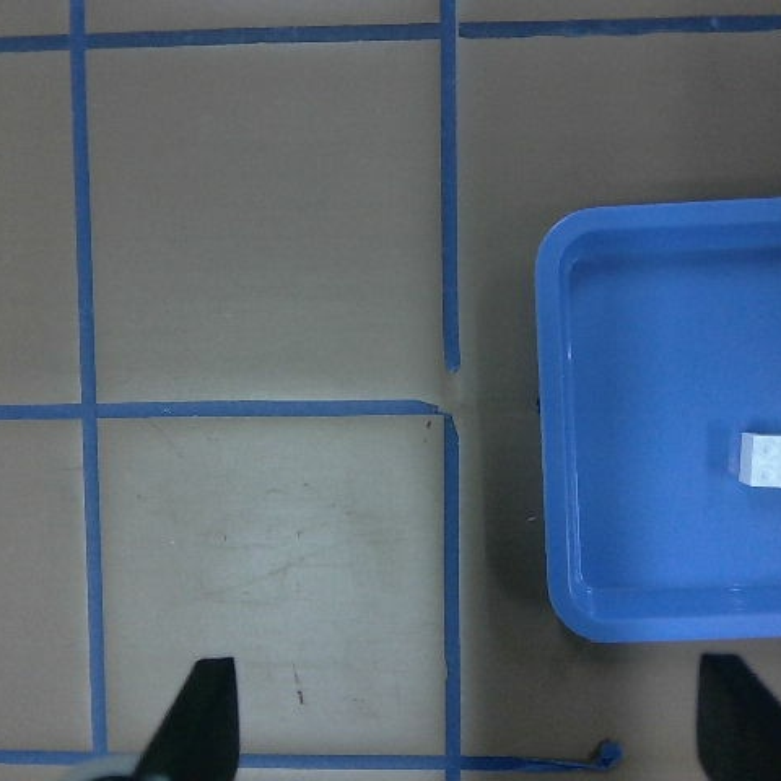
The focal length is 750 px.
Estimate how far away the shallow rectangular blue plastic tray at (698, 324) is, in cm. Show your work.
Physical size ≈ 26.3 cm
Edges: (731, 202), (747, 635)
Apparent size = √((747 - 731)² + (635 - 202)²) = 433 px
Depth = focal length × physical size / apparent size = 750 × 26.3 / 433 = 45.6 cm
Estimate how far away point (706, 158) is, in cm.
47.8
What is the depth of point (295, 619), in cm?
50.6
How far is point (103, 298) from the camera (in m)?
0.50
